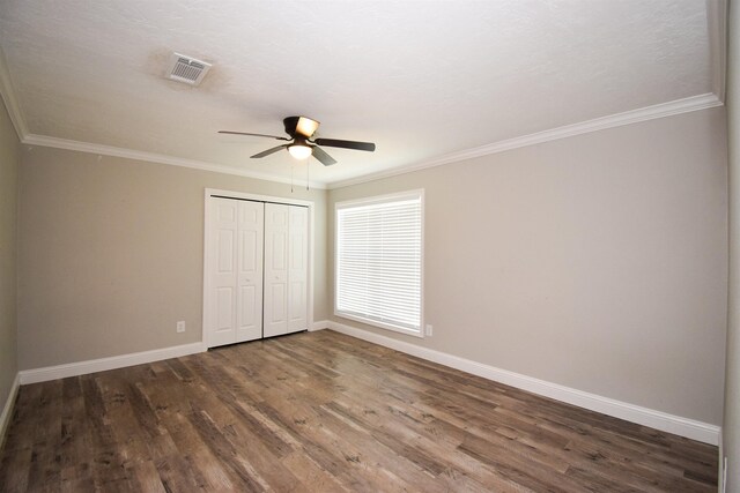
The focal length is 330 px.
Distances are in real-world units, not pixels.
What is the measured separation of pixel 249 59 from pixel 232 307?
3647 millimetres

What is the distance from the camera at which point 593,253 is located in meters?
2.91

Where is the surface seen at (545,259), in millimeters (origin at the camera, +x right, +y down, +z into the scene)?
(1700, 123, 3217)

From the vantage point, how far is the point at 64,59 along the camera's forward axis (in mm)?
2004

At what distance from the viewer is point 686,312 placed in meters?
2.48

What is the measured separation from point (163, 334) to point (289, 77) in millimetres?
3629

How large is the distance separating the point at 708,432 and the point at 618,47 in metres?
2.73

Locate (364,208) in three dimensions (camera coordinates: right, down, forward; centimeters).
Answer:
(-8, -60, 522)

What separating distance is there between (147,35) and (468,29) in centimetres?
171

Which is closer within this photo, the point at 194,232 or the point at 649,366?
the point at 649,366

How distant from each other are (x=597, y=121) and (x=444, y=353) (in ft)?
9.38

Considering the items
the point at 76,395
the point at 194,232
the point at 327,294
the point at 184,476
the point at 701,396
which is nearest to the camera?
the point at 184,476

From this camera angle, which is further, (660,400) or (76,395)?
(76,395)

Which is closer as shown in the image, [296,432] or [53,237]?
[296,432]

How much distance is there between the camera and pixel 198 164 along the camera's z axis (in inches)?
173

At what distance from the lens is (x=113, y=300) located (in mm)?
3838

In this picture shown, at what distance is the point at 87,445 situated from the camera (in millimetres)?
2357

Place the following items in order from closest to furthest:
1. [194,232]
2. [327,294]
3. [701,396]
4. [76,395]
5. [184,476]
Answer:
1. [184,476]
2. [701,396]
3. [76,395]
4. [194,232]
5. [327,294]

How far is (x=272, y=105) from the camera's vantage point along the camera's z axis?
2.61m

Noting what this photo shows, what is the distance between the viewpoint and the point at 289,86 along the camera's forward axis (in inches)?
90.9

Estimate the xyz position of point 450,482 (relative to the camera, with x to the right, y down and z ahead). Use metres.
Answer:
(0.49, 1.43, 2.01)

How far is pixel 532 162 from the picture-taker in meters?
3.31

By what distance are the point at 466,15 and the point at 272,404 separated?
320 centimetres
